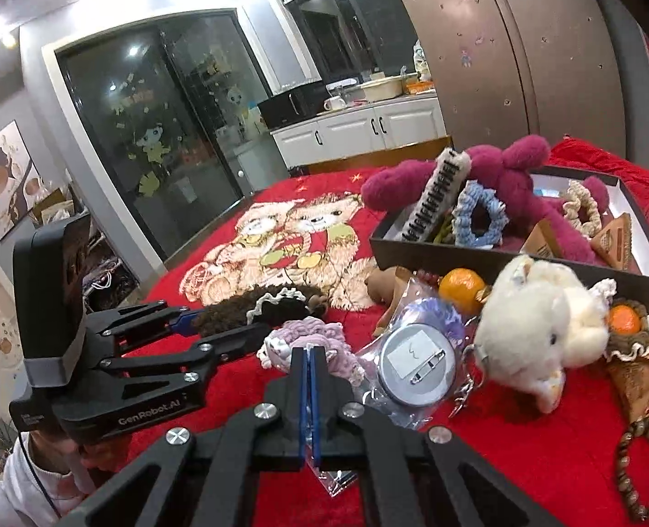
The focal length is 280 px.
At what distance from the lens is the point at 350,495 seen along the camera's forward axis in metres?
0.123

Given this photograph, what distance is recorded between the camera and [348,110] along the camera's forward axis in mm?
1626

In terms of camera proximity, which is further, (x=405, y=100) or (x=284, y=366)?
(x=405, y=100)

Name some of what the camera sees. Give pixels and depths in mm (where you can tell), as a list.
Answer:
- bead bracelet (635, 469)
- white plush keyring (539, 327)
- black box (475, 254): 206 mm
- brown clip (233, 311): 186 mm
- pink knitted scrunchie (315, 334)

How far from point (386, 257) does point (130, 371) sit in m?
0.234

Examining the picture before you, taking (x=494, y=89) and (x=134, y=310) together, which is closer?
(x=134, y=310)

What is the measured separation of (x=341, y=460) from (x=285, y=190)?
598mm

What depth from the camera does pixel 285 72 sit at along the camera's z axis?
1.981 m

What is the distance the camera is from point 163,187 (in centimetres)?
152.5

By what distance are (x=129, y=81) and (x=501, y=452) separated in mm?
2127

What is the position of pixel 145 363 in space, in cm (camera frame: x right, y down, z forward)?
(-9.3, 5.1, 11.8)

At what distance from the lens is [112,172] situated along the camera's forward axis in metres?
1.211

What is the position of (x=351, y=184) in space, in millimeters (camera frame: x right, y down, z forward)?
(51, -149, 512)

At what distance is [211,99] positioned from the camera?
1.705 meters

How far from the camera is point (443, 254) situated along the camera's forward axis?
226 millimetres

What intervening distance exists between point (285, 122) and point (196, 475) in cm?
218.8

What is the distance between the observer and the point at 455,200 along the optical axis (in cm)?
24.8

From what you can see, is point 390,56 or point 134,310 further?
point 390,56
